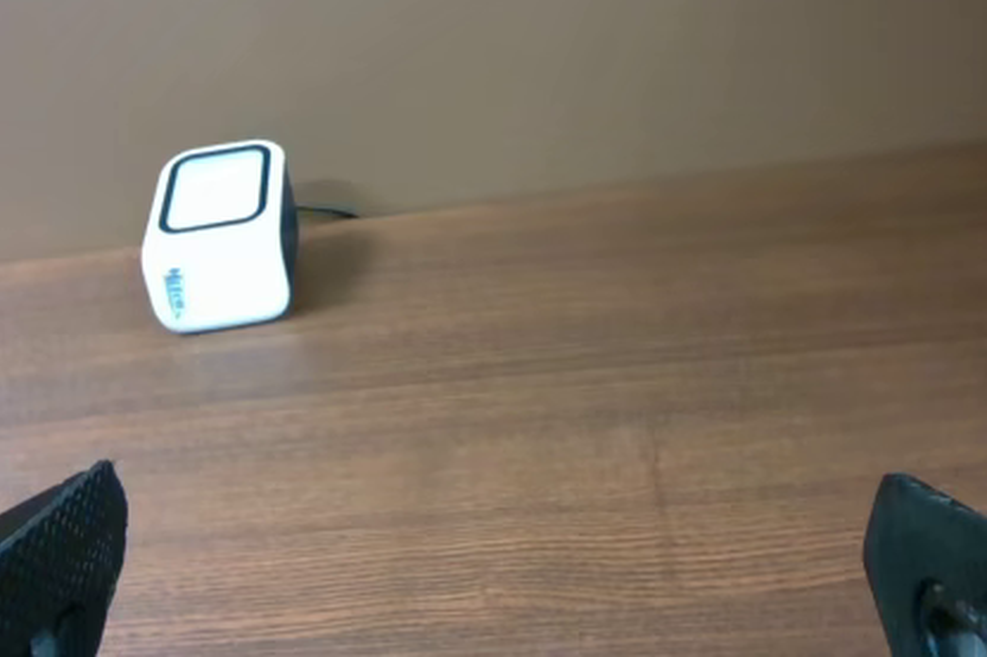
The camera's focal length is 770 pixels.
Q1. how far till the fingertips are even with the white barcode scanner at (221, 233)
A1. 0.369 meters

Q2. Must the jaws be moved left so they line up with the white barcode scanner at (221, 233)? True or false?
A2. true

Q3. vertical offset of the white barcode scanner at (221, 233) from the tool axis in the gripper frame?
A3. 0.135 meters down

